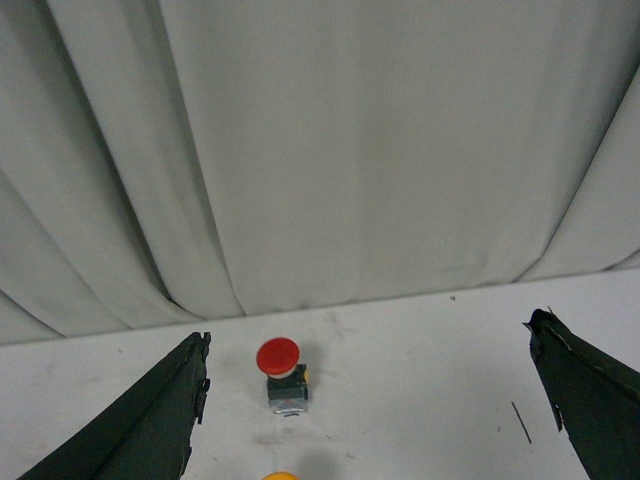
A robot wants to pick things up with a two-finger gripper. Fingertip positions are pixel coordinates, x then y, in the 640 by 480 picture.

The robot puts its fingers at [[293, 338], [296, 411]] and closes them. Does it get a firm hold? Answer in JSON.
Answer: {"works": true}

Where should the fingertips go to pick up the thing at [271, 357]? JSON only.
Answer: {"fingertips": [[251, 384], [313, 362]]}

